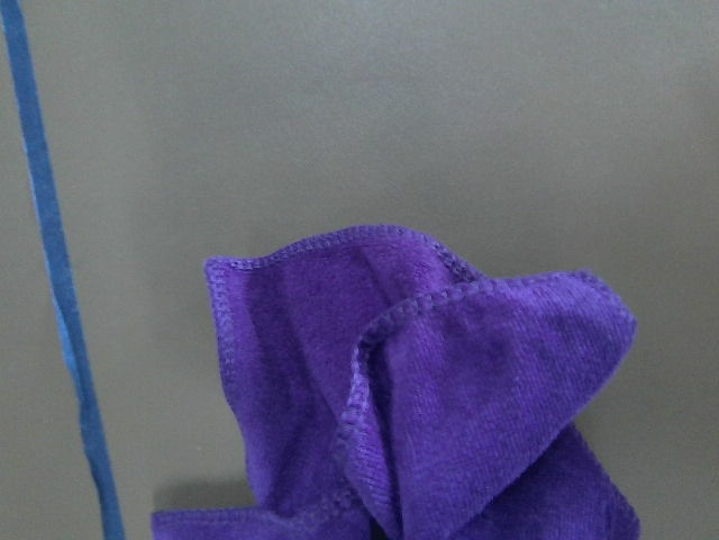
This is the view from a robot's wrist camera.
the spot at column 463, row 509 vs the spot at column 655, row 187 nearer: the spot at column 463, row 509
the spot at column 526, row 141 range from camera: 8 inches
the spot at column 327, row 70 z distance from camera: 8 inches
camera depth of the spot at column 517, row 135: 8 inches
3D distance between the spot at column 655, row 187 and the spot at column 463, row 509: 5 inches
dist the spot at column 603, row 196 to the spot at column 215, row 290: 6 inches
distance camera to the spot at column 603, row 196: 8 inches
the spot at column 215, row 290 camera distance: 8 inches
